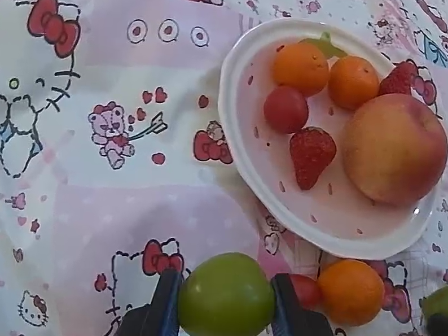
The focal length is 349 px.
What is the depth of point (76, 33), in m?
0.202
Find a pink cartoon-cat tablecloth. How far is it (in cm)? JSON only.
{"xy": [7, 193], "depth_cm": 16.6}
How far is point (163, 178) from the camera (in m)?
0.202
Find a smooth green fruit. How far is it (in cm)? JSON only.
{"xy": [226, 307], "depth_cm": 10.1}
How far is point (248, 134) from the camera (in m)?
0.233
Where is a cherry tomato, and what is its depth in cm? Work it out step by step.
Position in the image: (284, 109)
Edge pixels: (266, 98), (305, 124)
Size in pixels = √((305 - 266)² + (124 - 98)²) = 47 px
Actual size ≈ 3.2 cm
Distance = focal length × actual size / size in pixels = 349 × 3.2 / 47 = 23.8 cm
